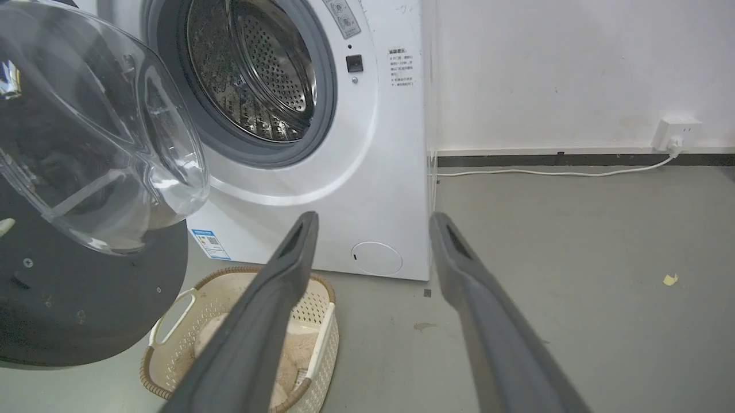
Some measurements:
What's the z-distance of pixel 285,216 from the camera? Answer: 59.7 cm.
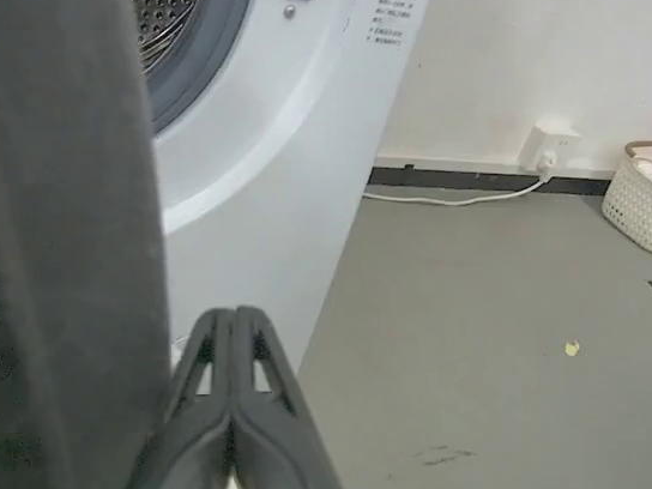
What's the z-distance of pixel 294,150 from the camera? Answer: 49.7 cm.
